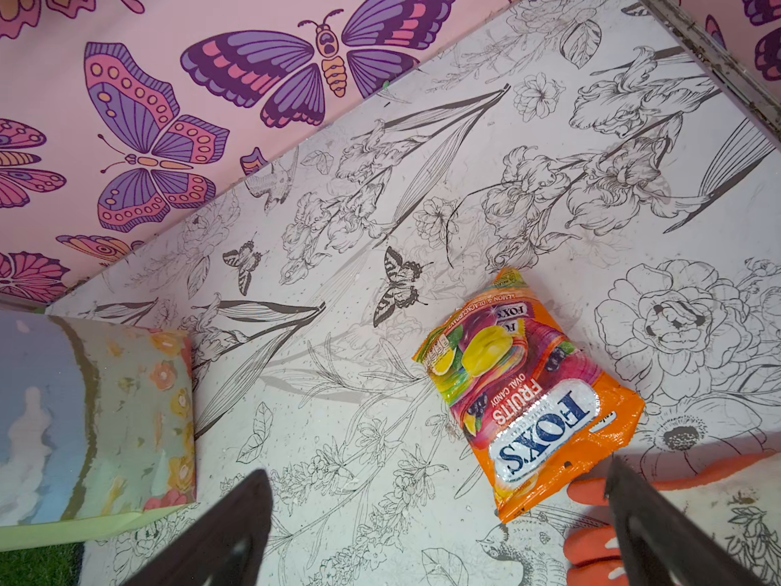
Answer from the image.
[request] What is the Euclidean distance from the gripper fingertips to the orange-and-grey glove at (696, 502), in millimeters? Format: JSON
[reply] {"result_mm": 219}
